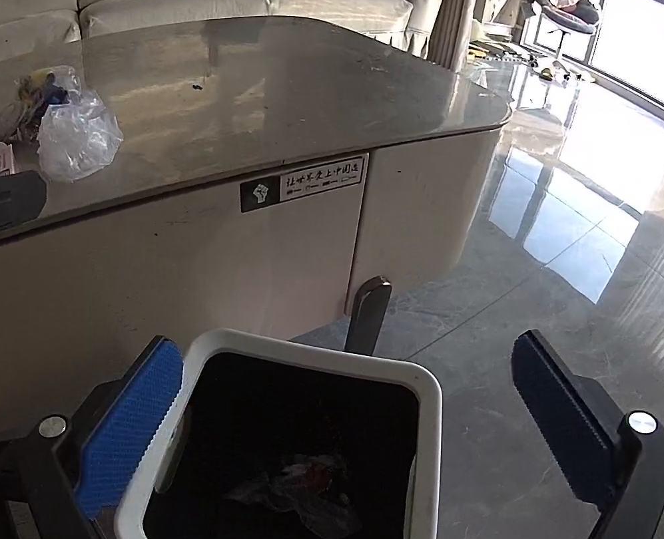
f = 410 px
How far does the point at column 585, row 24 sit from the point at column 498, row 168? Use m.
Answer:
Roughly 2.254 m
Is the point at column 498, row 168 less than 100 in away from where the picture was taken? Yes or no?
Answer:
Yes
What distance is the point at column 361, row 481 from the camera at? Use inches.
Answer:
Roughly 16.6 in
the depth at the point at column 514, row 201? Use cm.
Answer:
Roughly 111.6 cm
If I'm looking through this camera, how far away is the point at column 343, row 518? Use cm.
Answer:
Roughly 41.6 cm
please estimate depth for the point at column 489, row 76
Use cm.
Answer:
Roughly 219.9 cm
